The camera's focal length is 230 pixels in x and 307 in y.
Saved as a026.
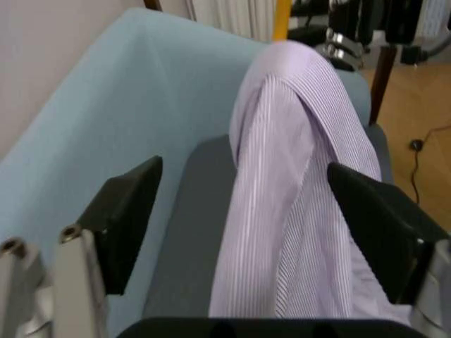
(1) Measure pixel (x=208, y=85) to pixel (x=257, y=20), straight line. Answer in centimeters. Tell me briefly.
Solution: Best guess: 56.1 centimetres.
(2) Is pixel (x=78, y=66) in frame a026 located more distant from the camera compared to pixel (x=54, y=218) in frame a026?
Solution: yes
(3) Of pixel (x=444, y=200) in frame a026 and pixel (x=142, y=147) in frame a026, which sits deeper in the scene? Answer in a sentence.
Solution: That's pixel (x=444, y=200) in frame a026.
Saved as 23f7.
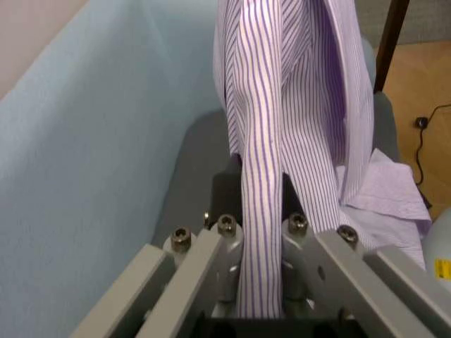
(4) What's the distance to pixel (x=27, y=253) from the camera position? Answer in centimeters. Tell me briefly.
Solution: About 36.9 centimetres.
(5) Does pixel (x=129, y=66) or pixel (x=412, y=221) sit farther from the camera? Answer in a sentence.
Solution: It's pixel (x=129, y=66).
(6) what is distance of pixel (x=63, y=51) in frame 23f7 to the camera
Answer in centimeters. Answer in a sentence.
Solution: That's 46.4 centimetres.
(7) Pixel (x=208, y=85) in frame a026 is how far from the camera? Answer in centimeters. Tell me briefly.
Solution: Close to 69.4 centimetres.
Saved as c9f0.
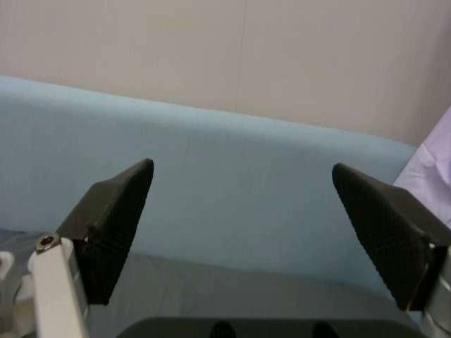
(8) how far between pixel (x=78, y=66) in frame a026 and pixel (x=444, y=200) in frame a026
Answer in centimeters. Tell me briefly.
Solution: Approximately 133.9 centimetres.
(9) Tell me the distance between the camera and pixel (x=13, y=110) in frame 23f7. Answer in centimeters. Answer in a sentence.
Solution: I'd say 38.8 centimetres.
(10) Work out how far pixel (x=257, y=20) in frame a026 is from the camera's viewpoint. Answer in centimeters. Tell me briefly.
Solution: Estimated at 108.5 centimetres.
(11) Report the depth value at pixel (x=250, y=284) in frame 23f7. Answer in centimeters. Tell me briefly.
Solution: Roughly 9.5 centimetres.
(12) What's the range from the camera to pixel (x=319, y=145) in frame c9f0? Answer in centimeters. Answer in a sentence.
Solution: The depth is 35.7 centimetres.
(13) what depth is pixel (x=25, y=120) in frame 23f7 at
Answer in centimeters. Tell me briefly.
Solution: Depth: 39.0 centimetres.
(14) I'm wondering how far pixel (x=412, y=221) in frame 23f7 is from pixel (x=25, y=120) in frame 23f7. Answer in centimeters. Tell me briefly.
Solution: About 72.7 centimetres apart.
